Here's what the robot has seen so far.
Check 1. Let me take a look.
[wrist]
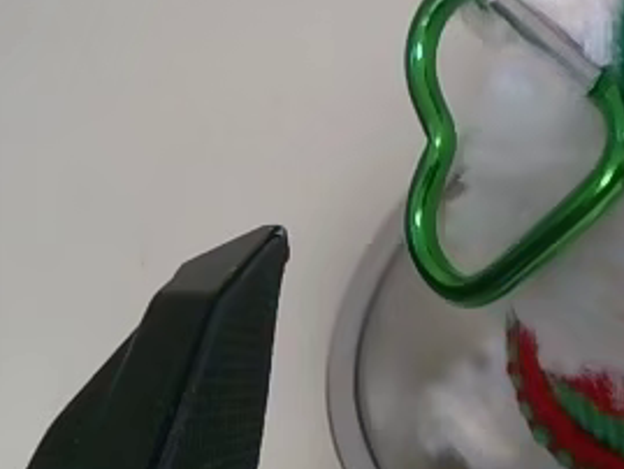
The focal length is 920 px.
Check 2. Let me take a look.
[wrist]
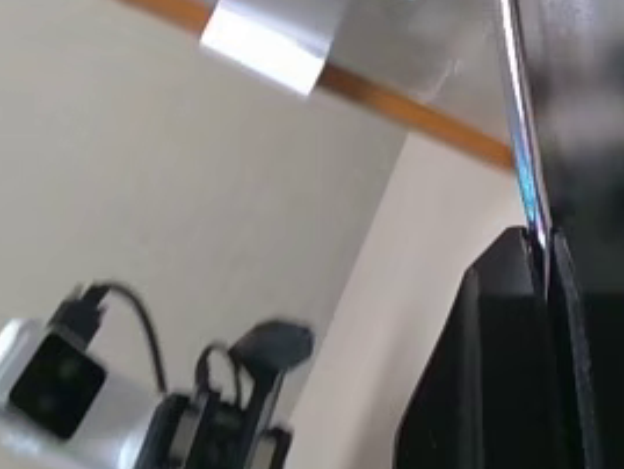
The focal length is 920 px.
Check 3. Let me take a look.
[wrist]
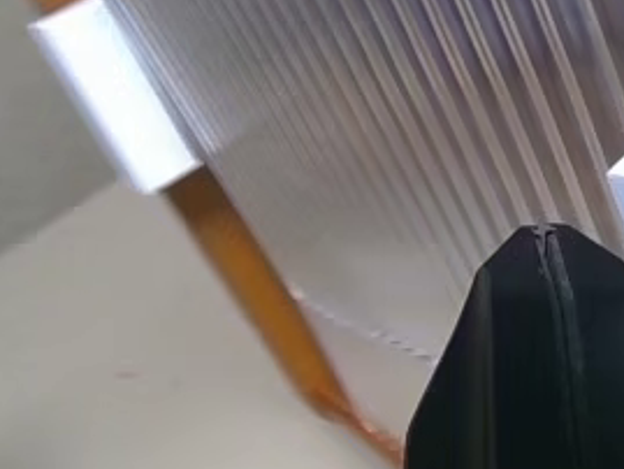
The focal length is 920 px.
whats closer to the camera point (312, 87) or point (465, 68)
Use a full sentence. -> Between point (312, 87) and point (465, 68), the one more in the foreground is point (465, 68).
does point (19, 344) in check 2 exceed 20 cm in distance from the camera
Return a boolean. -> True
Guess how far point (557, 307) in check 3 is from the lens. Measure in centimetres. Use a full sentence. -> Point (557, 307) in check 3 sits 8.6 cm from the camera.
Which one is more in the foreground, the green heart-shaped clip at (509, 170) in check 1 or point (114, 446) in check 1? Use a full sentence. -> The nearer to the camera, of the green heart-shaped clip at (509, 170) in check 1 and point (114, 446) in check 1, is point (114, 446) in check 1.
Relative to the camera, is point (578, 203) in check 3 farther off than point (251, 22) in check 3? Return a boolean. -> False
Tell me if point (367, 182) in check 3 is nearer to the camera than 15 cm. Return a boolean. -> False
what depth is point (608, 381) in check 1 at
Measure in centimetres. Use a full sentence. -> The camera depth at point (608, 381) in check 1 is 12.7 cm.
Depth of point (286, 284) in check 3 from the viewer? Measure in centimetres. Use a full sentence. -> Point (286, 284) in check 3 sits 31.1 cm from the camera.
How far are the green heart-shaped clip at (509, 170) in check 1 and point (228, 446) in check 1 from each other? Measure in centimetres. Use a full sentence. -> In the real scene, the green heart-shaped clip at (509, 170) in check 1 and point (228, 446) in check 1 are separated by 4.3 cm, point to point.
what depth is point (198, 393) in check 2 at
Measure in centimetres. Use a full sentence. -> The estimated depth of point (198, 393) in check 2 from the camera is 45.1 cm.
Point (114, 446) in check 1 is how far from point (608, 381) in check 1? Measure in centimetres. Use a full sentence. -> The distance separating point (608, 381) in check 1 and point (114, 446) in check 1 is roughly 7.7 cm.
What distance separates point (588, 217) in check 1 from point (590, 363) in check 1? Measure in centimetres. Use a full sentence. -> A string stretched from point (588, 217) in check 1 to point (590, 363) in check 1 would measure 3.2 cm.
